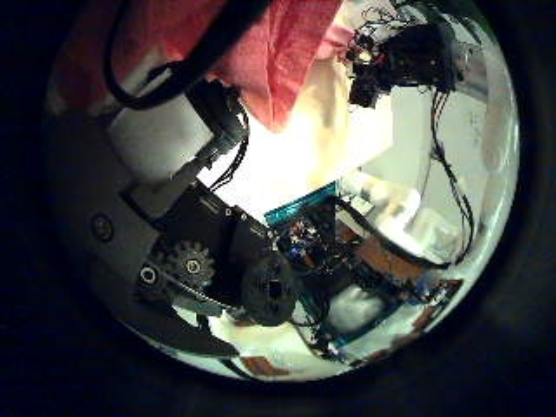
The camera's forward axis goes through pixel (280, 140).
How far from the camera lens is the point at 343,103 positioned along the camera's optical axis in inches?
16.48

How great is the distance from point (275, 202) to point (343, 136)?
32.0 centimetres

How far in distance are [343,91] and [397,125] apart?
34.44 inches

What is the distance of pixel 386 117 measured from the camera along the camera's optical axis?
524 mm

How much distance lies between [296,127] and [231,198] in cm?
27.5

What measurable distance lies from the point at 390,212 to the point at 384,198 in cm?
5.8

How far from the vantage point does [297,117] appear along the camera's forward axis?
371 mm

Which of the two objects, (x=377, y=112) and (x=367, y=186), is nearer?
(x=367, y=186)

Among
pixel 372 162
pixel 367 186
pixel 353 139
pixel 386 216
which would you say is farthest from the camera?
pixel 372 162

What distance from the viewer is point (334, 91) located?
400 millimetres

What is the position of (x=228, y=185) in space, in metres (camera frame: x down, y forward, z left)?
(0.120, 0.333, 0.140)

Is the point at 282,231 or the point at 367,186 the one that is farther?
the point at 282,231

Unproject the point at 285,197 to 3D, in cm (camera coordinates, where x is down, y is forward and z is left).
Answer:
(17.9, 39.8, -1.9)

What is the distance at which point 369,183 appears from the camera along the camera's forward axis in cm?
40.1

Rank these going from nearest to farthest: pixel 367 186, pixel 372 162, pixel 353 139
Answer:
pixel 367 186 → pixel 353 139 → pixel 372 162

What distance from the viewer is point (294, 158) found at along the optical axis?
387mm

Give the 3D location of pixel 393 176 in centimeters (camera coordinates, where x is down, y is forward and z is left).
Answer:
(34.2, 98.2, -109.3)

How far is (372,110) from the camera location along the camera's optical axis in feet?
1.570

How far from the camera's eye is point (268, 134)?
1.151ft

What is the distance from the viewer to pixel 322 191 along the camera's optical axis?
0.507 m

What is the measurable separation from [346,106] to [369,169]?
3.923 feet

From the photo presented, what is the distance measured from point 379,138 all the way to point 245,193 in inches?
24.01

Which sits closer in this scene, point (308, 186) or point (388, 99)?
point (308, 186)
